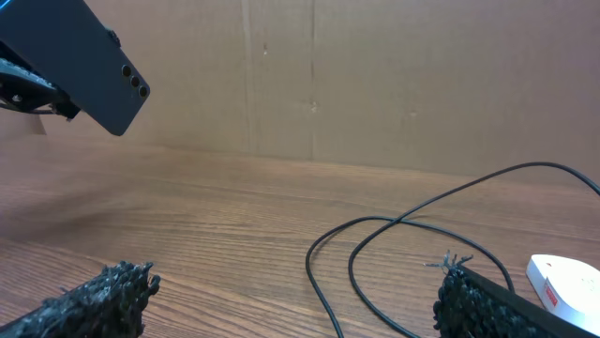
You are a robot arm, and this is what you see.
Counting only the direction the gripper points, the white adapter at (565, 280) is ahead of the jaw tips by 15.8 centimeters.
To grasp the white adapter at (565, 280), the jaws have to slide right.
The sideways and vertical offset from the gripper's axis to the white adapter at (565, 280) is 26.7 centimeters right and 15.6 centimeters down.
